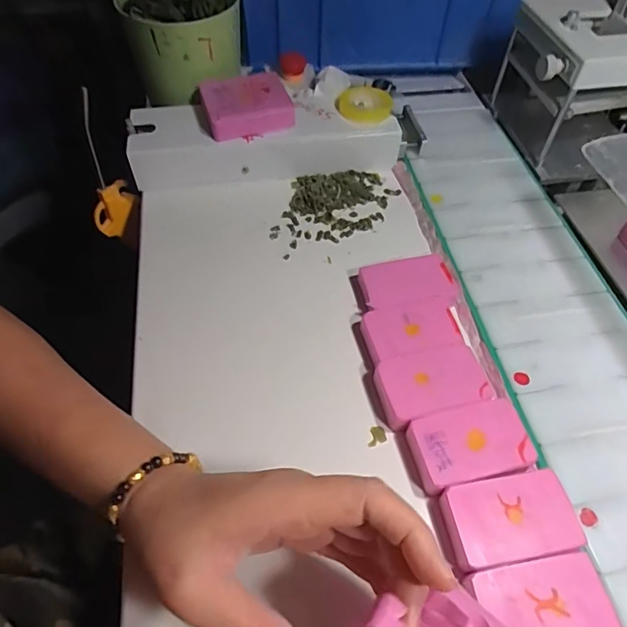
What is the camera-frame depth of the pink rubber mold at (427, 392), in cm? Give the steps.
Opposite edges: (379, 401), (480, 364)
Physical size across the view ≈ 7.4 cm
Size in the image = sqrt((480 - 379)^2 + (401 - 364)^2) = 108 px
Focal length ≈ 490 px
Distance from the camera = focal length * physical size / size in the image = 490 * 7.4 / 108 = 33.6 cm
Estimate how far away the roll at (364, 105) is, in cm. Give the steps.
Opposite edges: (335, 105), (393, 105)
Physical size across the view ≈ 5.7 cm
Size in the image = 393 - 335 = 58 px
Distance from the camera = focal length * physical size / size in the image = 490 * 5.7 / 58 = 48.2 cm
